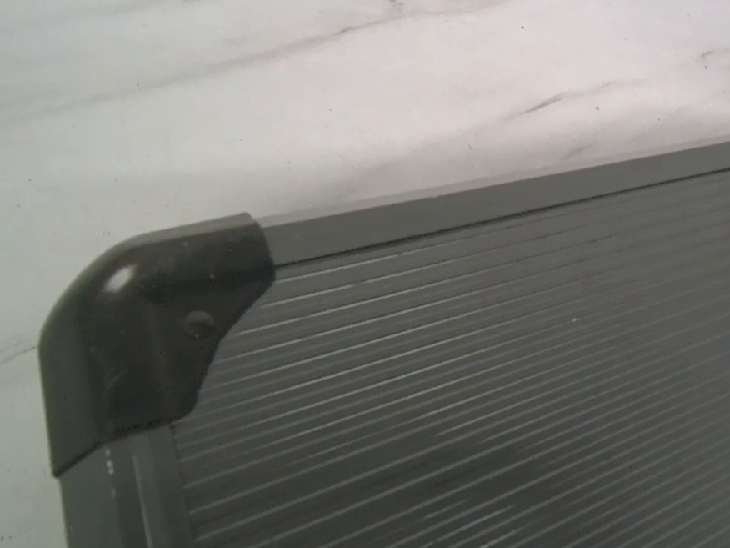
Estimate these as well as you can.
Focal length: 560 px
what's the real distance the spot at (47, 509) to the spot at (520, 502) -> About 16.1 cm.
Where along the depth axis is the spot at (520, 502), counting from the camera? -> About 11.8 cm.
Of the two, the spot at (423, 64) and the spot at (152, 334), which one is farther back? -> The spot at (423, 64).
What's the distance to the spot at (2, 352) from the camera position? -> About 22.7 cm.
